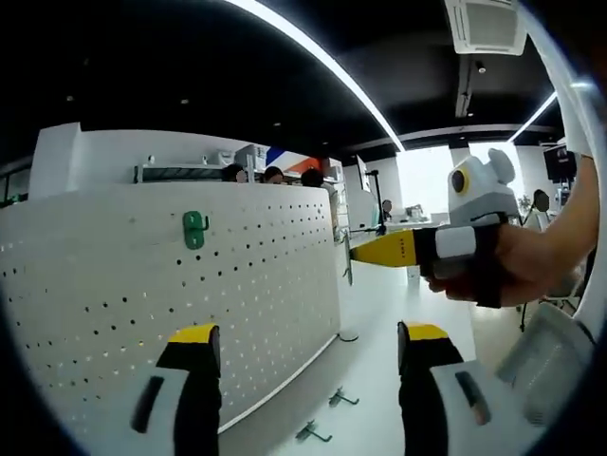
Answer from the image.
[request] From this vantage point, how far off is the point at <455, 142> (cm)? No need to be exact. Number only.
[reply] 390
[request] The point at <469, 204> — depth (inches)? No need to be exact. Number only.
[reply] 6
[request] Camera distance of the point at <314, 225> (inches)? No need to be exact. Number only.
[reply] 16
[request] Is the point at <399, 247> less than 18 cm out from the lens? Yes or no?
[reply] yes
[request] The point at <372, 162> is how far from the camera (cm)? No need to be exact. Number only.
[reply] 525
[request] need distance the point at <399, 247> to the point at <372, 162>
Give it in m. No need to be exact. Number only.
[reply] 5.77
